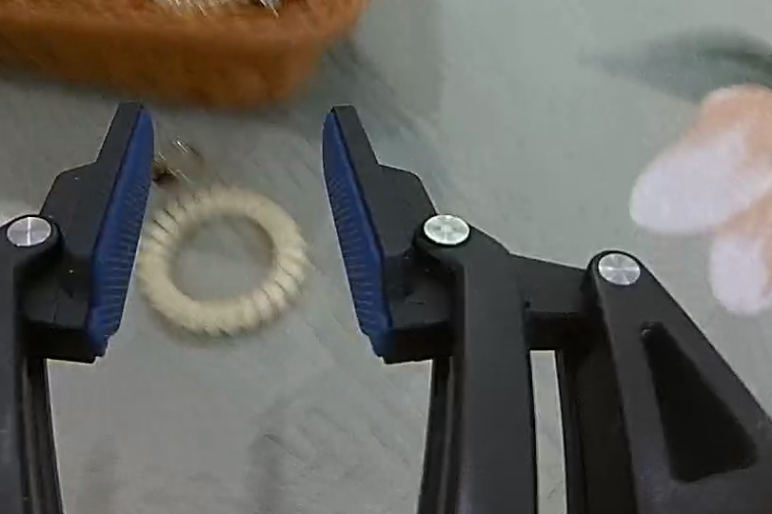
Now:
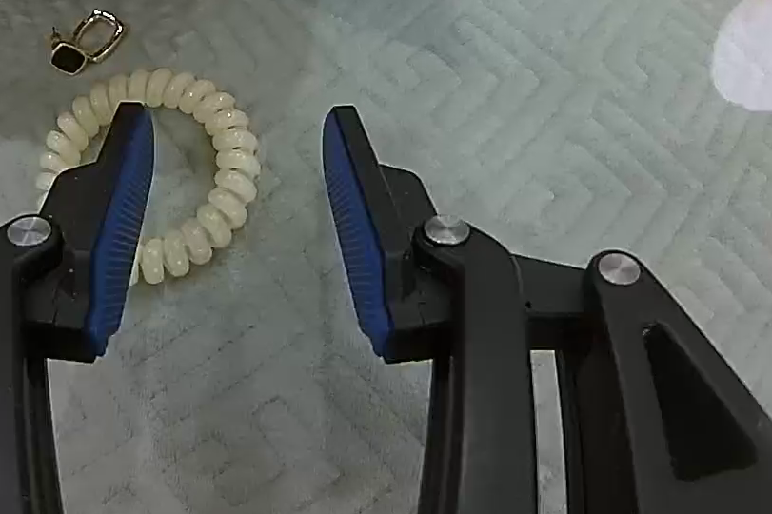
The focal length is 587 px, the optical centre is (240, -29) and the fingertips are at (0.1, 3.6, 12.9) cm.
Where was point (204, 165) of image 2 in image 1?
[264, 258]
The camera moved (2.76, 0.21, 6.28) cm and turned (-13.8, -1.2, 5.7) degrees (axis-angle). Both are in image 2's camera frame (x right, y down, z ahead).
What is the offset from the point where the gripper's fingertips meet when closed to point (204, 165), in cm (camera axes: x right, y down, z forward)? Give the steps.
Same point in image 1: (264, 258)
Lens distortion: too large to triangulate
Depth by eye ≈ 13.6 cm
Right of the camera ≈ -0.9 cm
Down from the camera ≈ 4.7 cm
From the fingertips = (right, down, depth) - fingertips = (-0.9, 4.7, 13.6) - (0.1, 3.6, 12.9) = (-1.0, 1.1, 0.7) cm
Between the fingers? maybe
